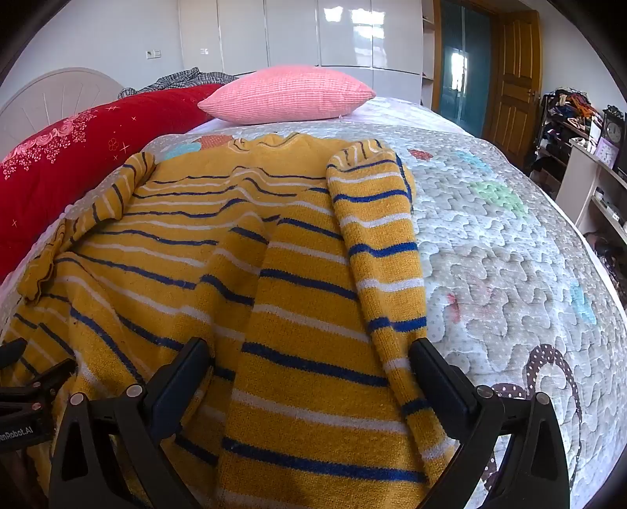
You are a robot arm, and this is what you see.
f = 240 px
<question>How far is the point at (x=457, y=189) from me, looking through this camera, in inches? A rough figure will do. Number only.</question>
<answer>10</answer>
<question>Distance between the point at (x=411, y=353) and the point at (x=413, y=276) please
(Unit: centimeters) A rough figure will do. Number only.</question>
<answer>5</answer>
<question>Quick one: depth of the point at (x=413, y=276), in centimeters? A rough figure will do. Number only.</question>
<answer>13</answer>
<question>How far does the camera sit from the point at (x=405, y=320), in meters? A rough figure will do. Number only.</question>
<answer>0.12</answer>
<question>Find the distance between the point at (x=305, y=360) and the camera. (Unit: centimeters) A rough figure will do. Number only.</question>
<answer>11</answer>
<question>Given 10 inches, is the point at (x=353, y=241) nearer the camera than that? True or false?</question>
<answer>true</answer>
